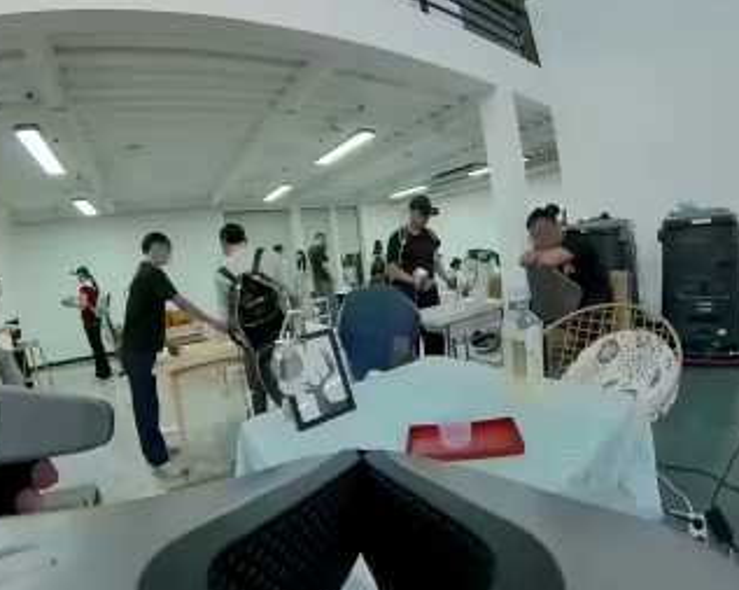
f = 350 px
Operator: Where along the depth axis is the surface at (420, 19), counting from the camera, in m?
Robot: 2.17
Operator: Is the surface at (189, 8) located more distant from the camera compared to the surface at (569, 12)?
Robot: no
Operator: Distance of the surface at (555, 483) from the lens, in m?
Robot: 0.43
Operator: If I'm looking through this camera, how far away is the surface at (339, 220), in m?
Robot: 5.29
Operator: Which one is closer up, the surface at (411, 40) or the surface at (110, 271)?
Robot: surface at (411, 40)
Operator: How far would I have to move to get from the surface at (411, 40) to the surface at (555, 483) in a straight line, in m?
Robot: 2.64
